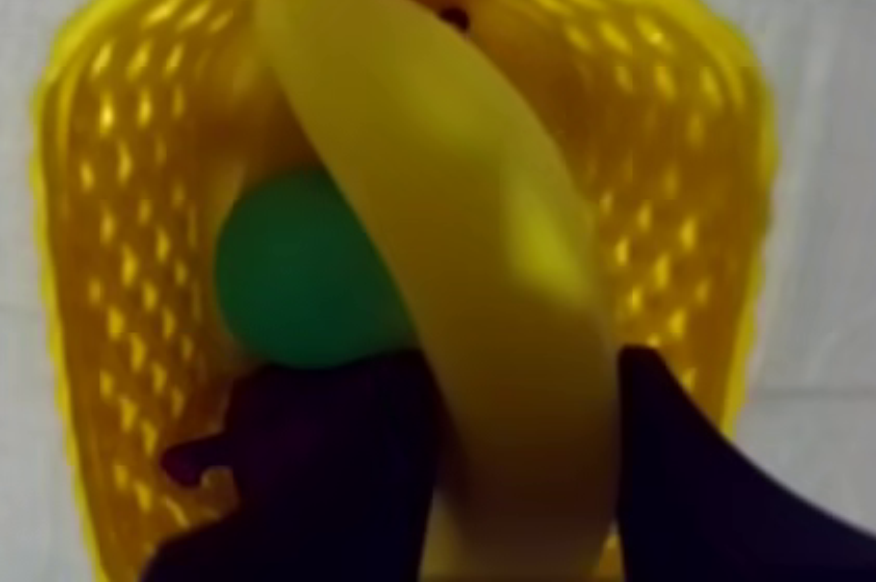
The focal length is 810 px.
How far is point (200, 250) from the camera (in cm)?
23.2
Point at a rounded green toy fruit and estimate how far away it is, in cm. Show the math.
Pixel: (302, 283)
Edge pixels: (252, 189), (338, 362)
Apparent span = √((338 - 252)² + (362 - 189)²) = 193 px
Real span ≈ 5.6 cm
Depth = focal length · real span / apparent span = 810 · 5.6 / 193 = 23.5 cm
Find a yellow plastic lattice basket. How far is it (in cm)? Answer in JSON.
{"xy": [105, 134], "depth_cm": 17.4}
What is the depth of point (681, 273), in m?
0.24
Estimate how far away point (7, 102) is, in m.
0.23
